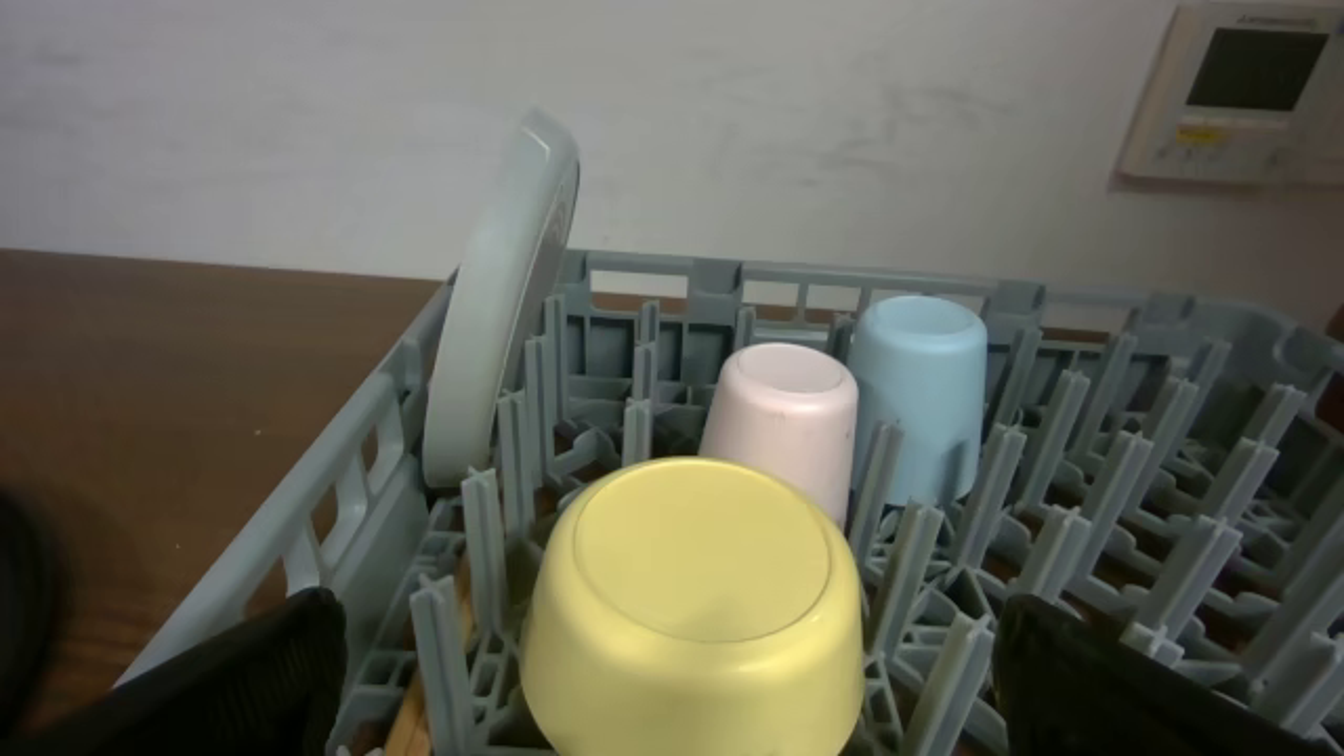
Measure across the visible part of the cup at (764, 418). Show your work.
Actual span ≈ 6.1 cm
Edges: (713, 403), (854, 445)
Span in pixels = √((854 − 713)² + (445 − 403)²) = 147 px
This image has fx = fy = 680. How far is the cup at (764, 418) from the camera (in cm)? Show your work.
Distance from the camera = focal length × actual span / span in pixels = 680 × 6.1 / 147 = 28.2 cm
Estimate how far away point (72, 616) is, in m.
0.29
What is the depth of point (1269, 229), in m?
0.57
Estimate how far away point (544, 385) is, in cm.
37.0
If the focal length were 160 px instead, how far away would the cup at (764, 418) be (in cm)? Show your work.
Distance from the camera = focal length × actual span / span in pixels = 160 × 6.1 / 147 = 6.6 cm
